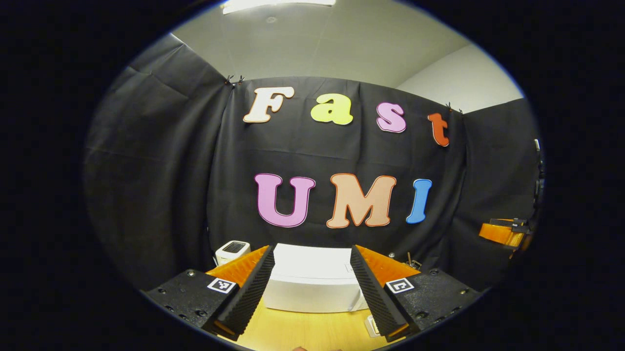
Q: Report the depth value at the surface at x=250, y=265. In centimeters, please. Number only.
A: 9.9
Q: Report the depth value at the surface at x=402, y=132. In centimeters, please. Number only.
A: 74.0
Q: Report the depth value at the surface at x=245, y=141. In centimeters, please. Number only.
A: 77.8
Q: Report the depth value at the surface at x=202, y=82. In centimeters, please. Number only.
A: 53.6
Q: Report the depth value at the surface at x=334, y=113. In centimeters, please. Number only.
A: 76.3
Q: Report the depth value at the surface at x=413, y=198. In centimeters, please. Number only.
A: 71.0
